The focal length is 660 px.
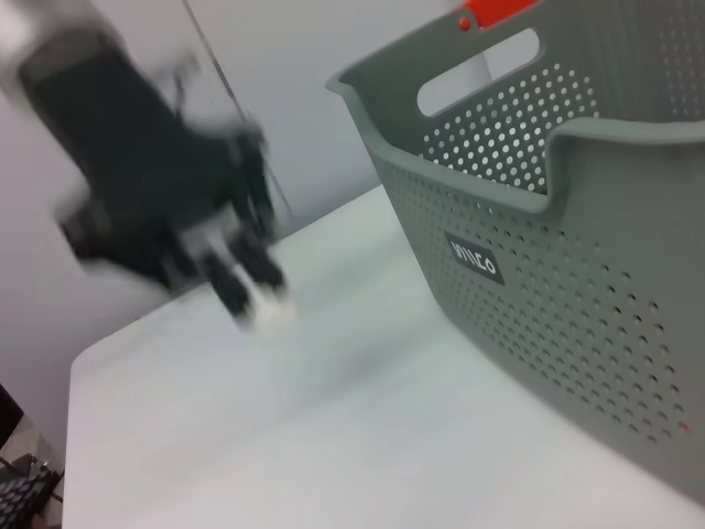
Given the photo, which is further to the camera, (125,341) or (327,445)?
(125,341)

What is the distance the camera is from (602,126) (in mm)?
191

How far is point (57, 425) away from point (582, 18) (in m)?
0.706

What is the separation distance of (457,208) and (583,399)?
109 millimetres

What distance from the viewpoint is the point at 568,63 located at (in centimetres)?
51.9

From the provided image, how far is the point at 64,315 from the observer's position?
29.72 inches

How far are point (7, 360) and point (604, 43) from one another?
0.686m

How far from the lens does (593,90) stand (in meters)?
0.530

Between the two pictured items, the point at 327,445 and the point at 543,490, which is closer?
the point at 543,490

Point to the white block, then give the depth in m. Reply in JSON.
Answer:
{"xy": [270, 312], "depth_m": 0.618}

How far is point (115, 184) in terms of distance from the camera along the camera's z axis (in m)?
0.333

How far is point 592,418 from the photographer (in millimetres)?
324

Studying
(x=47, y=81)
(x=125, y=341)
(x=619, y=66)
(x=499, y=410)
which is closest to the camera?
(x=47, y=81)

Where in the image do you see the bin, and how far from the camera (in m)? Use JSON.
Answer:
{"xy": [551, 254], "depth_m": 0.264}

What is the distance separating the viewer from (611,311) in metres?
0.248

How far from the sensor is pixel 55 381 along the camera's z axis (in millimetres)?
777

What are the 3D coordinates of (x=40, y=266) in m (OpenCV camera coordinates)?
(-0.346, 0.000, 0.729)

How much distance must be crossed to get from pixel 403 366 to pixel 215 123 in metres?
0.401

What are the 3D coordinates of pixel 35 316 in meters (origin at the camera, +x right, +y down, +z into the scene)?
(-0.358, 0.056, 0.746)
